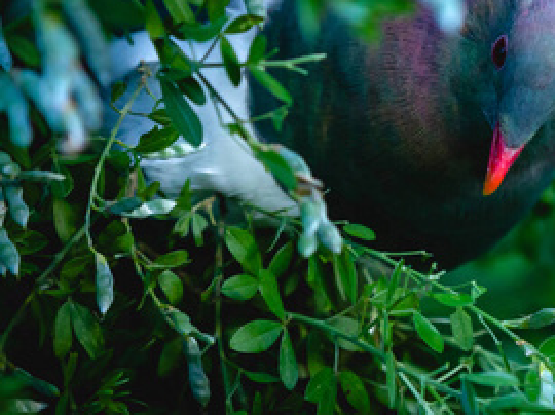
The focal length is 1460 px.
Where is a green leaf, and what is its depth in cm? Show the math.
Location: (181, 114)
Edge pixels: (161, 77), (200, 144)
Size in the image = sqrt((200 - 161)^2 + (144 - 77)^2) = 78 px
Actual size: about 1.8 cm
Distance = focal length * actual size / size in the image = 1460 * 1.8 / 78 = 33.7 cm
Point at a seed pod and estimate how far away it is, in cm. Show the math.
Location: (196, 370)
Edge pixels: (188, 335), (204, 405)
Size in the image = sqrt((204 - 188)^2 + (405 - 335)^2) = 72 px
Actual size: about 1.8 cm
Distance = focal length * actual size / size in the image = 1460 * 1.8 / 72 = 36.5 cm
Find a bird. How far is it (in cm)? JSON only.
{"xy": [410, 95], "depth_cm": 45.3}
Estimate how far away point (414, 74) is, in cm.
45.3
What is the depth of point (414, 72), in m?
0.45
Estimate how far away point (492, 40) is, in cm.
44.7
